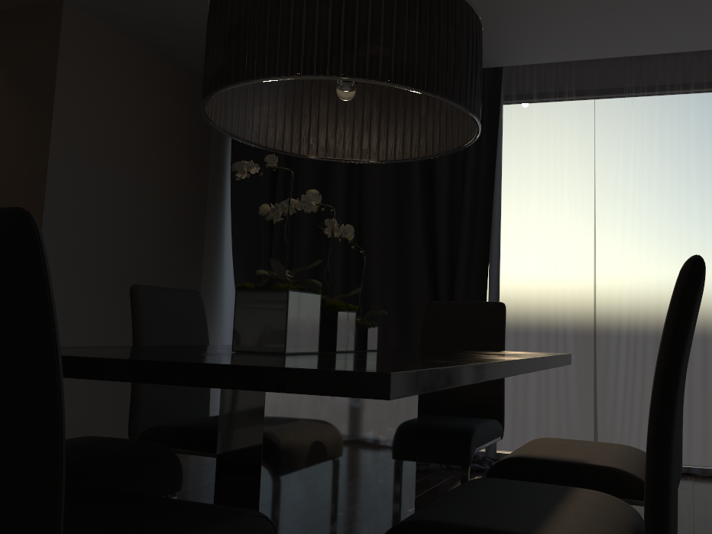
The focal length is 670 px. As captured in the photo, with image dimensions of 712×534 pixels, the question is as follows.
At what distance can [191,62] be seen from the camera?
4460 millimetres

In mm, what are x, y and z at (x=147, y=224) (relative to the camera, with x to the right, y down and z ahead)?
(-1269, -259, 4309)

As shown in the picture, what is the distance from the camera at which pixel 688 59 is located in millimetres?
4133

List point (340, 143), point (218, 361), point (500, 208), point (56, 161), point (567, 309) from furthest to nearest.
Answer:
point (500, 208) → point (567, 309) → point (56, 161) → point (340, 143) → point (218, 361)

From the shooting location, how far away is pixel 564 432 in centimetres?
420

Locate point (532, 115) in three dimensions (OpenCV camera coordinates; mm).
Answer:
(1193, -1030, 4452)

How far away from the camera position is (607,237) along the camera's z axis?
4229mm

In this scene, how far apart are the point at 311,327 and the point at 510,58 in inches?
115

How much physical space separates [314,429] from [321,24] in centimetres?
98

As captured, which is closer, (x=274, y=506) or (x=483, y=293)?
(x=274, y=506)

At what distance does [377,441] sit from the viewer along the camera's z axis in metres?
2.00

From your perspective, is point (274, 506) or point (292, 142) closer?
point (274, 506)

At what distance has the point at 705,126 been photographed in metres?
4.04

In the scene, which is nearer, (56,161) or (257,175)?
(56,161)

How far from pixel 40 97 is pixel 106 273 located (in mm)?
993

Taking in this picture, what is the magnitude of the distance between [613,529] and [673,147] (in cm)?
357

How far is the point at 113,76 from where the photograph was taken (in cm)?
404

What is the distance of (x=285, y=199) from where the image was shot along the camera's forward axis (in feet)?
16.1

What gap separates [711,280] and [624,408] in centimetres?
97

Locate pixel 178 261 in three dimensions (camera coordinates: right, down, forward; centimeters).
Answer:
(-115, -4, 458)

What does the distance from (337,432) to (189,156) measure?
3295mm

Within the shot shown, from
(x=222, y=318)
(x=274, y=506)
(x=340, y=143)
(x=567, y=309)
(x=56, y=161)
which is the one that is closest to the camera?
(x=274, y=506)

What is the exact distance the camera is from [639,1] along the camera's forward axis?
3204 millimetres
